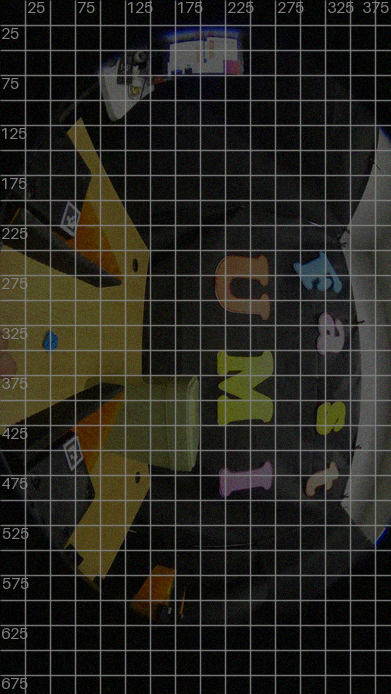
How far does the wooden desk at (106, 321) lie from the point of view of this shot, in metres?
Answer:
About 0.481 metres.
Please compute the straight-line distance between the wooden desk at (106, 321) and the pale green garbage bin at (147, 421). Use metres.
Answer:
About 0.298 metres.
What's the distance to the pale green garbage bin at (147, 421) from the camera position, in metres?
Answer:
About 0.341 metres.
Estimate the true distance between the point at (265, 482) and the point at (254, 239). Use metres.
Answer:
About 1.143 metres.
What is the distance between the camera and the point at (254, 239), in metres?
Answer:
About 0.788 metres.
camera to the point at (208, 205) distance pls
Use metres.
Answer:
About 0.749 metres.
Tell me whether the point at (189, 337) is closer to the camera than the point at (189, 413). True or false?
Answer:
False.
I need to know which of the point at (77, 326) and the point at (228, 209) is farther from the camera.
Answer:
The point at (228, 209).
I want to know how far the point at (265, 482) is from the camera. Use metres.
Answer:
About 0.728 metres.
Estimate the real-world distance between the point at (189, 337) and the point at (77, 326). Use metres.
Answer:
About 0.537 metres.
